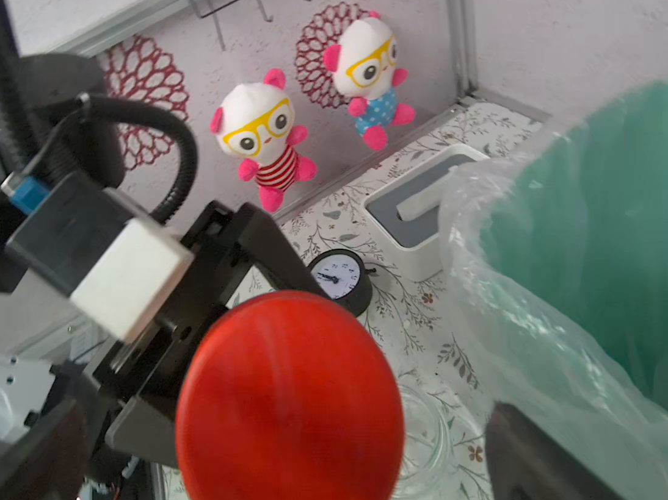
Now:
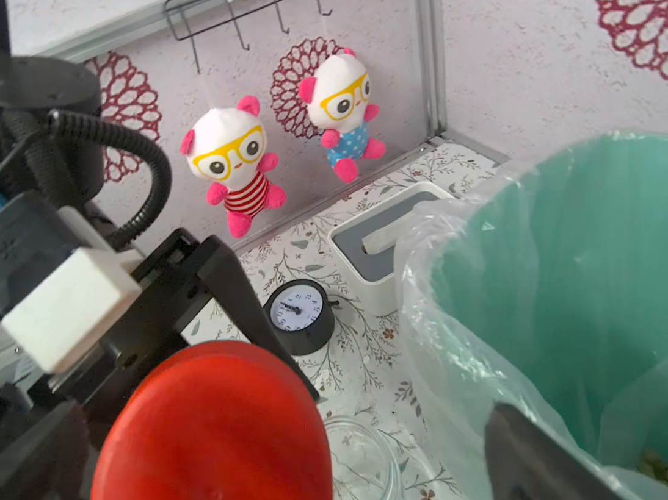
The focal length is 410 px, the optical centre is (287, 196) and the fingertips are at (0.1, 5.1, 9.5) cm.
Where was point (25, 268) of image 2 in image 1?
[84, 245]
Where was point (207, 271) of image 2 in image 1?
[247, 238]
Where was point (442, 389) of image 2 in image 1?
[497, 347]
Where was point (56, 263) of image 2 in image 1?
[112, 236]
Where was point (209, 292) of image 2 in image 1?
[251, 260]
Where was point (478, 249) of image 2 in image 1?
[526, 208]
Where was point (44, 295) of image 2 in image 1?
[106, 267]
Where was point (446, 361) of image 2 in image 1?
[502, 320]
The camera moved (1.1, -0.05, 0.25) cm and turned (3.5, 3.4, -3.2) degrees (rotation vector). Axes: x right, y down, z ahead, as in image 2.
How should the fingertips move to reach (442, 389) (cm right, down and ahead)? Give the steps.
Same point in image 1: (497, 347)
Lens distortion: small
Without the rotation = (497, 347) rotated by (-3.5, -3.4, 3.2) degrees = (463, 382)
Disparity in x = 463 - 442 = 21 px
Pixels from centre = 463 - 287 = 176 px
Depth = (focal length · move right - pixels from centre · move ahead) / disparity = (410 · 1.1 - 176 · 0.25) / 21 = (451 - 44) / 21 = 407 / 21 = 19.4 cm
Right of the camera ≈ 7.4 cm
Down from the camera ≈ 8.5 cm
From the fingertips = (right, down, depth) - fingertips = (7.4, 8.5, 19.4) - (0.1, 5.1, 9.5) = (7.3, 3.4, 9.9) cm
Between the fingers? no
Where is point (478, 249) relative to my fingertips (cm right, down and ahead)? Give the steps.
Same point in image 1: (526, 208)
Lens distortion: small
Without the rotation = (526, 208) rotated by (-3.5, -3.4, 3.2) degrees = (494, 245)
Disparity in x = 494 - 478 = 16 px
Pixels from centre = 494 - 287 = 207 px
Depth = (focal length · move right - pixels from centre · move ahead) / disparity = (410 · 1.1 - 207 · 0.25) / 16 = (451 - 51.75) / 16 = 399.25 / 16 = 25.0 cm
Right of the camera ≈ 11.6 cm
Down from the camera ≈ 3.0 cm
From the fingertips = (right, down, depth) - fingertips = (11.6, 3.0, 25.0) - (0.1, 5.1, 9.5) = (11.5, -2.1, 15.5) cm
Between the fingers? no
